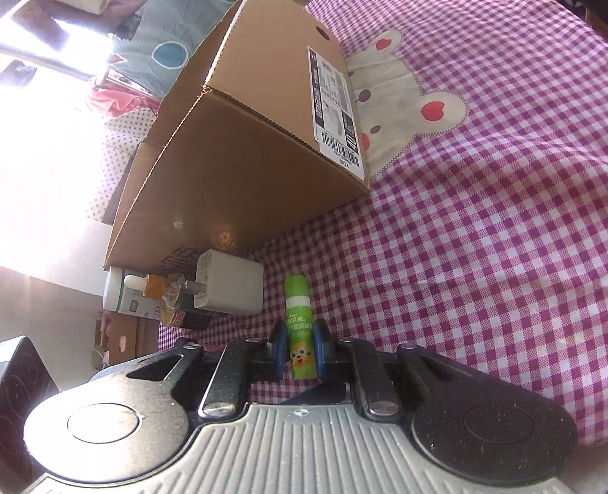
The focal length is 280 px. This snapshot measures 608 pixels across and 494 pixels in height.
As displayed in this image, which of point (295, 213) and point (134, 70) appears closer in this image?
point (295, 213)

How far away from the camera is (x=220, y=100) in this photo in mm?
95

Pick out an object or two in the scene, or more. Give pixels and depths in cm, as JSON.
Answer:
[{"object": "cartoon label", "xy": [300, 327], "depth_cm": 14.0}, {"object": "purple-and-white checked cloth", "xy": [494, 266], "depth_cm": 10.2}]

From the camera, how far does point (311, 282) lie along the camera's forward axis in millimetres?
183

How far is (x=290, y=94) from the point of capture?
128 millimetres

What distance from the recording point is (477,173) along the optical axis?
0.11 metres

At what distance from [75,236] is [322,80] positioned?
1.06m

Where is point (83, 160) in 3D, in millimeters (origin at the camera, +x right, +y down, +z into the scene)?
(-960, -433, 911)

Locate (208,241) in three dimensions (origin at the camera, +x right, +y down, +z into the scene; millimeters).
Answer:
(-76, -15, 221)

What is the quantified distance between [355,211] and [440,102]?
0.292 feet

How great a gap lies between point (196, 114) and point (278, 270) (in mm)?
132

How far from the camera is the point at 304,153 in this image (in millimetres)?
129

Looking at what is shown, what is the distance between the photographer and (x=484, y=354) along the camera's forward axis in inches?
3.82

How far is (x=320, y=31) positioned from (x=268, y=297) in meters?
0.24

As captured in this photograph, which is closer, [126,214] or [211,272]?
[211,272]

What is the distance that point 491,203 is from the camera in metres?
0.11

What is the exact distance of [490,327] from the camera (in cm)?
9.8

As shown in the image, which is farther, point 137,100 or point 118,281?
point 137,100
